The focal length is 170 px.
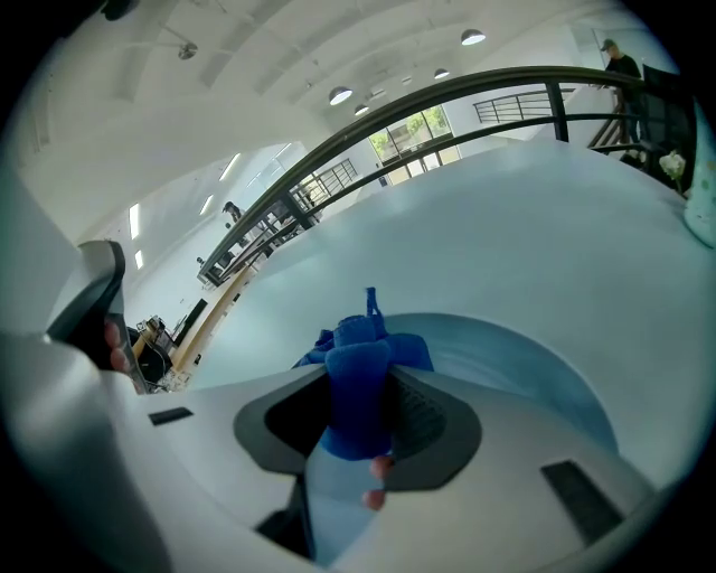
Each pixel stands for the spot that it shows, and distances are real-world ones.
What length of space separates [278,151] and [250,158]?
0.89 metres

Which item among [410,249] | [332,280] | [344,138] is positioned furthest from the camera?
[344,138]

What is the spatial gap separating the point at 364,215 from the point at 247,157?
588.8 cm

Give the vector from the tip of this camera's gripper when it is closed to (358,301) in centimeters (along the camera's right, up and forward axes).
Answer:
(0.7, 2.1, 12.1)

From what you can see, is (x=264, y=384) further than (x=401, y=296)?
No

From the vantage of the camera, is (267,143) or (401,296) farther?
(267,143)

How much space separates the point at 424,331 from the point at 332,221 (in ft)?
1.82

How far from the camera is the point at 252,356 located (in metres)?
0.26

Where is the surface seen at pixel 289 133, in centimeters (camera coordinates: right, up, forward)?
(-182.0, 379.7, 339.0)

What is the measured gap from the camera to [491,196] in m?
0.23

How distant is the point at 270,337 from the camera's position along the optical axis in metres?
0.28

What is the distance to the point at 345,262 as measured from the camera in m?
0.33

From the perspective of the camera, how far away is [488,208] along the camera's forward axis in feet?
0.71

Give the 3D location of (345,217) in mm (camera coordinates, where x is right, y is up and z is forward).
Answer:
(-45, 205, 547)

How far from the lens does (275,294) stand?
15.55 inches

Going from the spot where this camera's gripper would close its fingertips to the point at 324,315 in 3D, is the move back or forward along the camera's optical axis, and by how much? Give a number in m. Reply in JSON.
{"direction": "forward", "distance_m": 0.138}

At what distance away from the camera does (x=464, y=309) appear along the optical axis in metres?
0.14

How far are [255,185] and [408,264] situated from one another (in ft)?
21.57

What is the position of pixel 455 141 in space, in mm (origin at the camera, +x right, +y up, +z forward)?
(413, 581, 532)

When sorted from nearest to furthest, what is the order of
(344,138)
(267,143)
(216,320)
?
(344,138), (216,320), (267,143)

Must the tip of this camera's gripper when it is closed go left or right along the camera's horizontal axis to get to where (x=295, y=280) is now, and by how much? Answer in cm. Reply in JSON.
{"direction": "left", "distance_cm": 14.5}

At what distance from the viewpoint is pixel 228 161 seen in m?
3.50

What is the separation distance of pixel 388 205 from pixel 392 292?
12.29 inches

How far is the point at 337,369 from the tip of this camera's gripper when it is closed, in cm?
2.3

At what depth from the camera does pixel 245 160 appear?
3909mm

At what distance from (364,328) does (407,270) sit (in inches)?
5.57

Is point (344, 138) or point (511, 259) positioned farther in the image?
point (344, 138)
